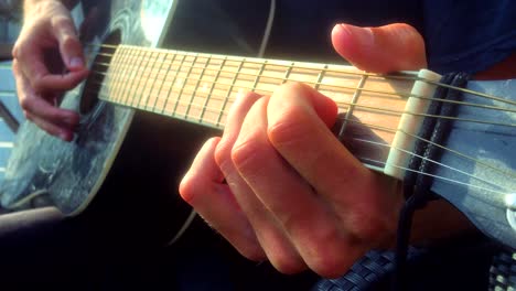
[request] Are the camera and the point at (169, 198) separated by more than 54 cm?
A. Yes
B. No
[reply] A. Yes
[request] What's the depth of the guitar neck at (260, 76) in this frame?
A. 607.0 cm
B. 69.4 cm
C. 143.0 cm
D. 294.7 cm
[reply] B. 69.4 cm
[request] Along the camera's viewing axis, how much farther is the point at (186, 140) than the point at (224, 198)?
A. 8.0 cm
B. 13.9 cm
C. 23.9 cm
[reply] C. 23.9 cm
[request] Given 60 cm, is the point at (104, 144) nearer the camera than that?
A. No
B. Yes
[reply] A. No
